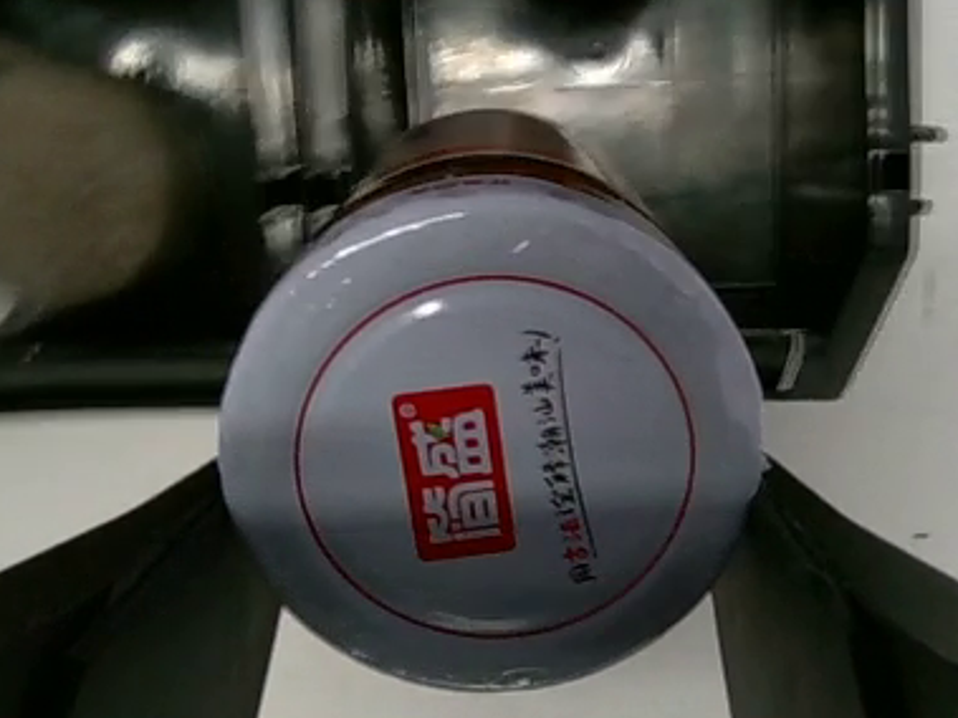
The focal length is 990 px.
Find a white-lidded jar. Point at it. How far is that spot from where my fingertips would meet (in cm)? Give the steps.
Where the fingertips would meet: at (502, 456), depth: about 14.9 cm
White-lidded jar: at (489, 451), depth: about 11.0 cm
Ahead = object depth - fingertip depth = 11.0 - 14.9 = -3.9 cm
Right of the fingertips: about 0.0 cm
Down from the fingertips: about -0.5 cm
Total distance = sqrt(ahead^2 + right^2 + down^2) = sqrt((-3.9)^2 + 0.0^2 + (-0.5)^2) = 3.9 cm
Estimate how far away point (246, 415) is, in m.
0.109
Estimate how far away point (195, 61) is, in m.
0.265
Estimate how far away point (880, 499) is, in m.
0.283
